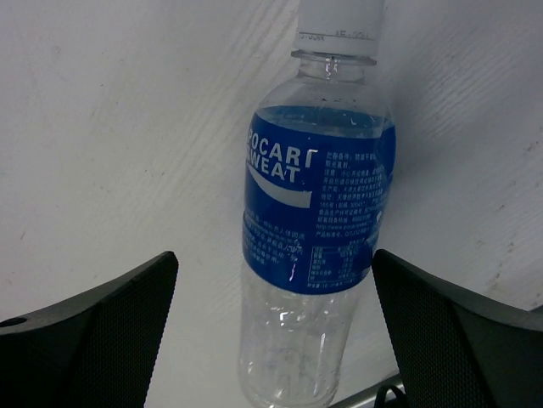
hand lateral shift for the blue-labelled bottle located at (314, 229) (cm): right: 1.5
